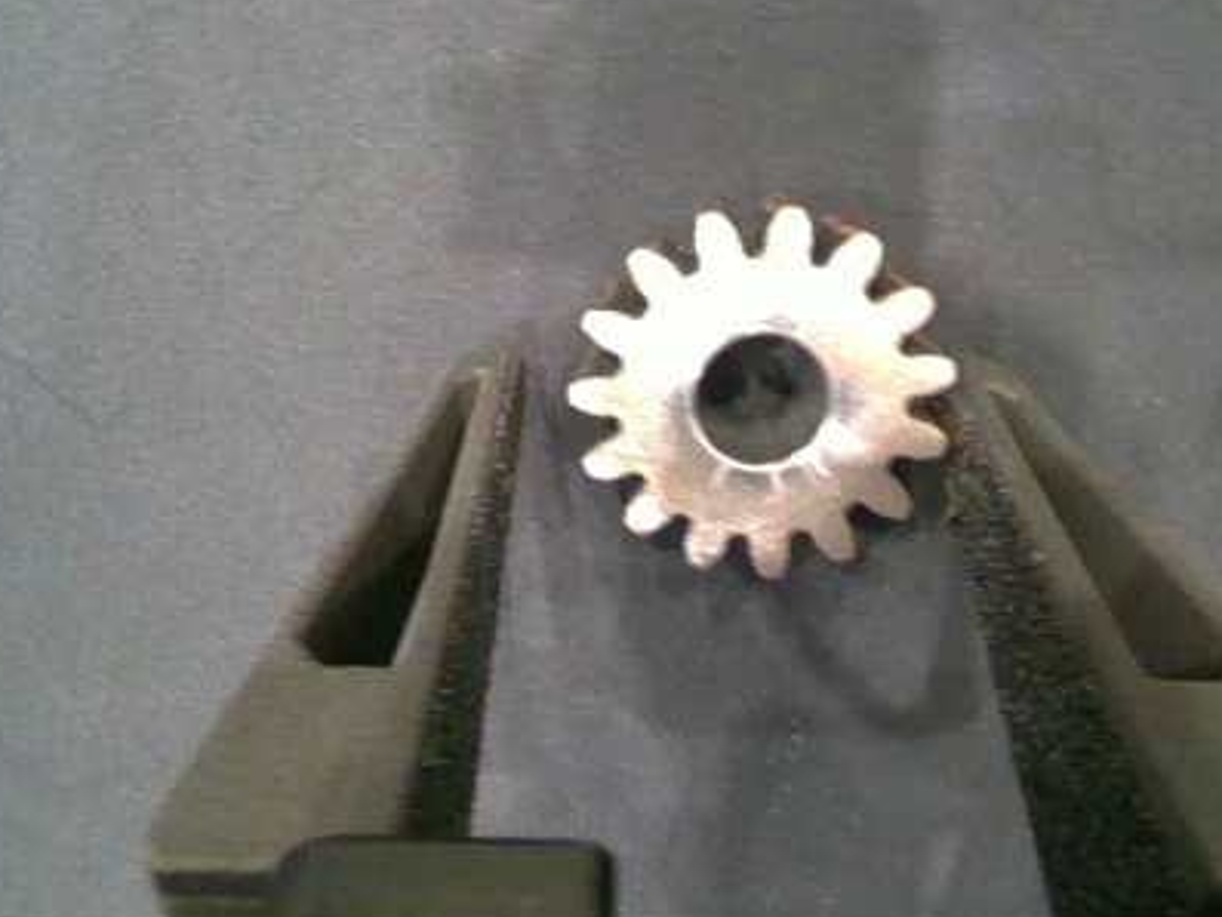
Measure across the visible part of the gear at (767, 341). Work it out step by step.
Physical span: about 4.1 cm
Edge pixels: (741, 536), (786, 207)
Span in the image = sqrt((786 - 741)^2 + (536 - 207)^2) = 332 px
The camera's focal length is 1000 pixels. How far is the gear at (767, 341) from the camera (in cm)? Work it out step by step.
Distance from the camera = focal length * physical span / span in the image = 1000 * 4.1 / 332 = 12.3 cm
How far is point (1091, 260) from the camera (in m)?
0.132
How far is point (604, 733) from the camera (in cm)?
15.4
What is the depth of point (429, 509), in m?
0.097
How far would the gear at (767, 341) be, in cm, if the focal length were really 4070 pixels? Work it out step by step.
Distance from the camera = focal length * physical span / span in the image = 4070 * 4.1 / 332 = 50.3 cm
